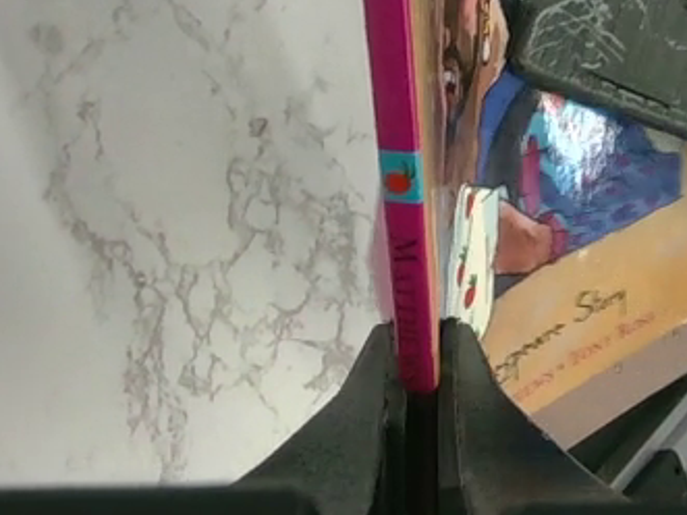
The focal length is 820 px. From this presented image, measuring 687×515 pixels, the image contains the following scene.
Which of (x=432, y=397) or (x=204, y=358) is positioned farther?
(x=204, y=358)

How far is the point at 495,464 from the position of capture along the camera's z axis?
0.083 meters

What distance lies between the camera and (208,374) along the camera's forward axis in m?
0.334

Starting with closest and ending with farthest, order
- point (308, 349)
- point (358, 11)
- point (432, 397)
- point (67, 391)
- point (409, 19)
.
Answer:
point (409, 19)
point (432, 397)
point (67, 391)
point (308, 349)
point (358, 11)

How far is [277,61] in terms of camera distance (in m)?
0.396

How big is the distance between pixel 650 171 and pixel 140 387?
213 millimetres

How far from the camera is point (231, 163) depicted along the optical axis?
14.37 inches

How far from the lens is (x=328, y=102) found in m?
0.412

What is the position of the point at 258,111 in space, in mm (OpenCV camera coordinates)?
(-39, -68, 382)

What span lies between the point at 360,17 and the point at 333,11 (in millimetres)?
20

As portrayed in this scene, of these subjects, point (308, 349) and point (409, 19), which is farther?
point (308, 349)

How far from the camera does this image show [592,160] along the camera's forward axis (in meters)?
0.164

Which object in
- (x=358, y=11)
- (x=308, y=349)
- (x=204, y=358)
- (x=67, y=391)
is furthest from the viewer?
(x=358, y=11)

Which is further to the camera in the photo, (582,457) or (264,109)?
(582,457)

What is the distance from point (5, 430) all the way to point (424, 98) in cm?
23.1

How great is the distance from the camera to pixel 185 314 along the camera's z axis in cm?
33.4

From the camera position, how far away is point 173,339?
0.328 meters

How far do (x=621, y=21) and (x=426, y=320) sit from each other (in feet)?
0.260

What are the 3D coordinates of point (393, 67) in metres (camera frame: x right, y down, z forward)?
(0.006, -0.021, 0.089)

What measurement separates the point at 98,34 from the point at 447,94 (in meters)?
0.251

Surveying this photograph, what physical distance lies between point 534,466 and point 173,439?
0.254 meters

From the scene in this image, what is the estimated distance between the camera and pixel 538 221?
16.5cm

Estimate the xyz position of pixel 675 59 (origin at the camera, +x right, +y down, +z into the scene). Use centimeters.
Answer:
(6.5, -3.9, 15.2)
